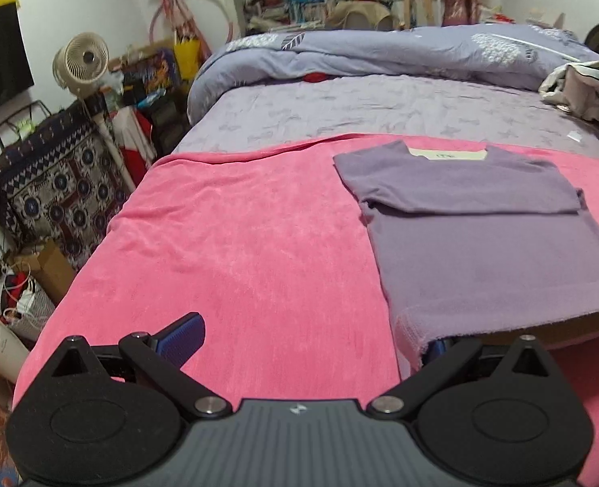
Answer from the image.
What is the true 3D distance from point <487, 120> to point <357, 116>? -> 12.8 inches
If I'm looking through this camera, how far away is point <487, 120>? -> 22.9 inches
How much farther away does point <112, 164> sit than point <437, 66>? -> 17.4 inches
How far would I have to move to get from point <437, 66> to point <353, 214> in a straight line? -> 33.3 inches
